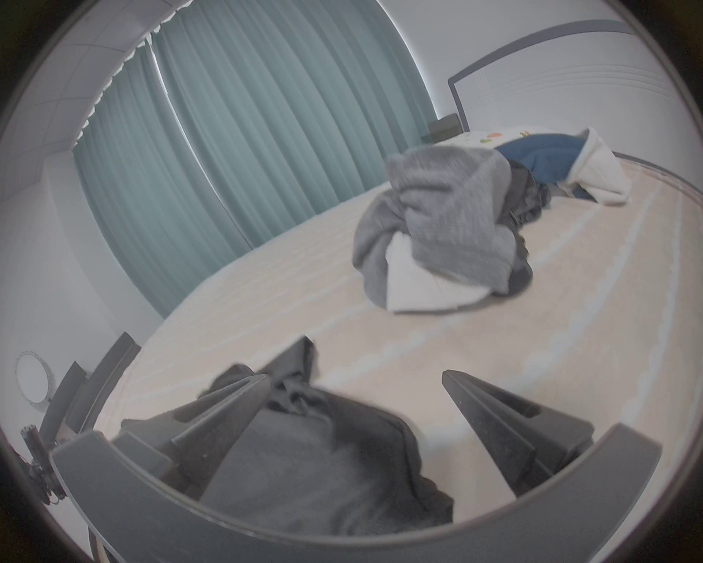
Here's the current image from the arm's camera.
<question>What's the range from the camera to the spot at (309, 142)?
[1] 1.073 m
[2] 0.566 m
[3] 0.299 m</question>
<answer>[1] 1.073 m</answer>
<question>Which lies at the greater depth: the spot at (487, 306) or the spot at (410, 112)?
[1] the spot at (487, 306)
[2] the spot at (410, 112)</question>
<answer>[2] the spot at (410, 112)</answer>
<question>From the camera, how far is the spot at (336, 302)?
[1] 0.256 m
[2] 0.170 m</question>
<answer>[1] 0.256 m</answer>
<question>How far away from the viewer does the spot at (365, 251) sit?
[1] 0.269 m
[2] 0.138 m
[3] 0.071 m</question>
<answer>[1] 0.269 m</answer>
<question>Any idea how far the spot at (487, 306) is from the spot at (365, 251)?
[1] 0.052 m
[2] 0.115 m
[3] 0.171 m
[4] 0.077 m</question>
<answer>[3] 0.171 m</answer>
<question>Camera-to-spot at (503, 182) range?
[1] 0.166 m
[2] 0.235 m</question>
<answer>[1] 0.166 m</answer>
